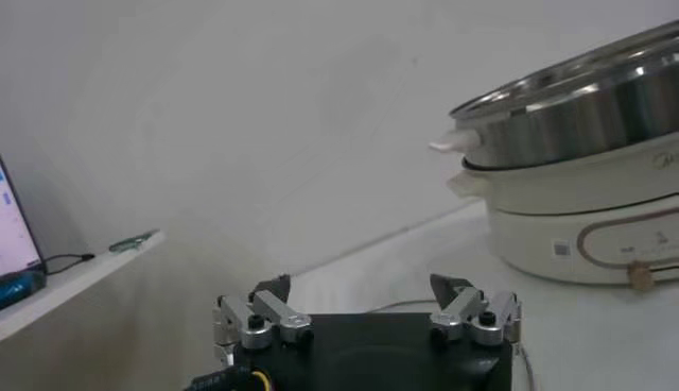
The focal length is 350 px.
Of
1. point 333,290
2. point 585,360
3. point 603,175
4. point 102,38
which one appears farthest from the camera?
point 102,38

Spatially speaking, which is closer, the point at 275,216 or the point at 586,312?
the point at 586,312

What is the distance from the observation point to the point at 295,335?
0.514 ft

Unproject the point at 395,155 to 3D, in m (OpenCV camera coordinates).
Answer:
(0.109, -0.090, 0.728)

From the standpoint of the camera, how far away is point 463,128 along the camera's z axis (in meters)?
0.42

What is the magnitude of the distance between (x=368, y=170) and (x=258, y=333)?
59.5 cm

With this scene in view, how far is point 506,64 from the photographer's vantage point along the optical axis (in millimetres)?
701

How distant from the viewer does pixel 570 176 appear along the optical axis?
1.101ft

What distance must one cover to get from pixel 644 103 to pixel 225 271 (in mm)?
739

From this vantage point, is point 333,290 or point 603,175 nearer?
point 603,175

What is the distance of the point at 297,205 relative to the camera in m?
0.74

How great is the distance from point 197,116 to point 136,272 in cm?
37.1

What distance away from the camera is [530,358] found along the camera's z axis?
316mm

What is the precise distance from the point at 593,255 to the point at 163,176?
2.409 ft

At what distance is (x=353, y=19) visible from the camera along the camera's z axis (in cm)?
67.4

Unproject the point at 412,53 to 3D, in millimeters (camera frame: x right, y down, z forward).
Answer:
(138, -288, 690)

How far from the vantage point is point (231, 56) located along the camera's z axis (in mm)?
679

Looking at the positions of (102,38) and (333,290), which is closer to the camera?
(333,290)

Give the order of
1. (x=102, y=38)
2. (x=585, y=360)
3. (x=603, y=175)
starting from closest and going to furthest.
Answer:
(x=585, y=360) < (x=603, y=175) < (x=102, y=38)

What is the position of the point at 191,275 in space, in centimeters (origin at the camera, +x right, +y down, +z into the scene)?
(-33.4, 16.9, 76.6)

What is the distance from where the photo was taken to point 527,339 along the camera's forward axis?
338mm

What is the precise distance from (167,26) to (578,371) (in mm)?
808

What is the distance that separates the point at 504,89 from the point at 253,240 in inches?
21.97
